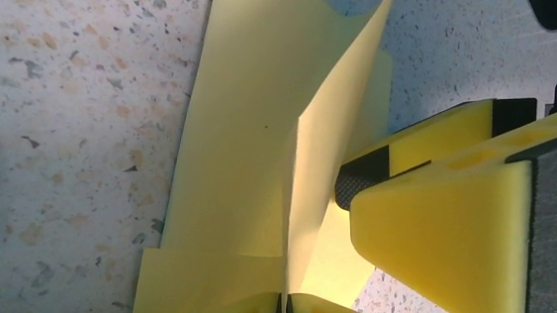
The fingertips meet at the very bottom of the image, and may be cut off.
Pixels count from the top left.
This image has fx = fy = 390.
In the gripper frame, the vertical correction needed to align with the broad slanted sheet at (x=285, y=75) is 4.2 centimetres up.
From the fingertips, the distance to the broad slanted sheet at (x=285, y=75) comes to 7.5 centimetres.
